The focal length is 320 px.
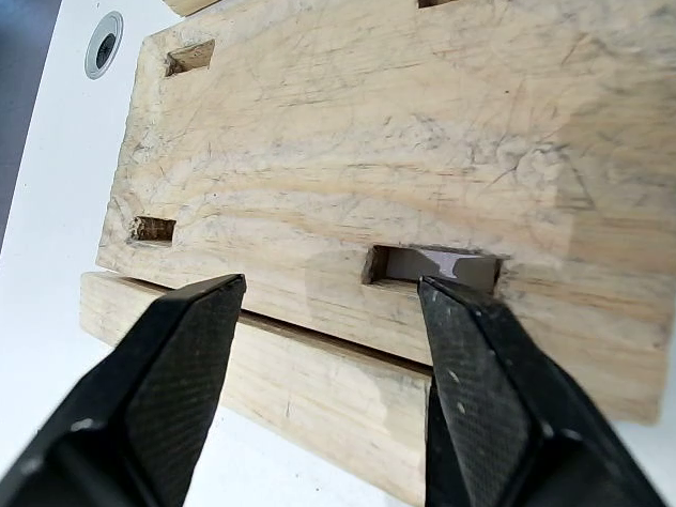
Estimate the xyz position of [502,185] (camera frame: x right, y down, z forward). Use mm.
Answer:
(47, -19, 93)

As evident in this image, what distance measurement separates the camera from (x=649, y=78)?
3.24 inches

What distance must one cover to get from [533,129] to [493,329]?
62 mm

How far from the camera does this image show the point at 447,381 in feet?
0.242

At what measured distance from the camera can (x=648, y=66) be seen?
0.271 feet

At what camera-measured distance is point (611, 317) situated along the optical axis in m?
0.077

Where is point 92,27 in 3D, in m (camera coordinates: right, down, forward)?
(-0.252, -0.232, 0.341)

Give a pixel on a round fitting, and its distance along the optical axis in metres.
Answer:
[105, 44], 0.317 metres

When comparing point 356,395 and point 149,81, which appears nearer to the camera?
point 356,395

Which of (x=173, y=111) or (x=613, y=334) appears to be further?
(x=173, y=111)

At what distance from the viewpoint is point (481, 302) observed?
0.070 meters

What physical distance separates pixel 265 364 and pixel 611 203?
0.118 m

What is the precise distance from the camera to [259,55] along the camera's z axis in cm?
14.9

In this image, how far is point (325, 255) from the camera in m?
0.117

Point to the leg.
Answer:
[265,370]

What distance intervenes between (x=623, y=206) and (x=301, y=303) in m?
0.097

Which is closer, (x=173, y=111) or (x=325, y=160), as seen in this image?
(x=325, y=160)

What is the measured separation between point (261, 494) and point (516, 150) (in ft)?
0.557

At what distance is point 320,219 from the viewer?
120mm
